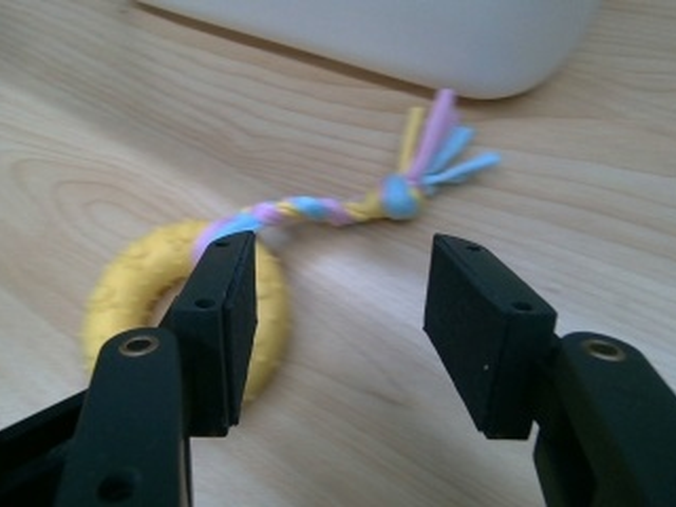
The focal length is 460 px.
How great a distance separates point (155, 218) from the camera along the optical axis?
0.594 feet

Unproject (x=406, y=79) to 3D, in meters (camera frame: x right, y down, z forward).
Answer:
(0.028, -0.071, 0.189)

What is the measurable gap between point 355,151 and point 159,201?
84mm

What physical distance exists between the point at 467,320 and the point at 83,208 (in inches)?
6.61

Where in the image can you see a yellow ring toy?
(121, 286)

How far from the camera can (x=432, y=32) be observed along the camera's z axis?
164mm

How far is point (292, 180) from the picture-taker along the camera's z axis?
18.4cm

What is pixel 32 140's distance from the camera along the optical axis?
20.9 centimetres

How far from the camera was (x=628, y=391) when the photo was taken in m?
0.064

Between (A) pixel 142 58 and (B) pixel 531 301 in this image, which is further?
(A) pixel 142 58

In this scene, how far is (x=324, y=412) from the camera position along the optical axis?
0.140 m

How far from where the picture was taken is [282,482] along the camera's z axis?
0.433ft

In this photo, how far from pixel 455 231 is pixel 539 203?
0.105 feet

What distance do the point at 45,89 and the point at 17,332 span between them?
135mm

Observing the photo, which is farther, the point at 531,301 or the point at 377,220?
the point at 377,220

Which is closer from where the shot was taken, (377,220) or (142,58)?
(377,220)

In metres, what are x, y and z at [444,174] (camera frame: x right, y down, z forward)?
(0.038, -0.028, 0.166)

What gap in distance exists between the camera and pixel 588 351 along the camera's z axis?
0.238ft
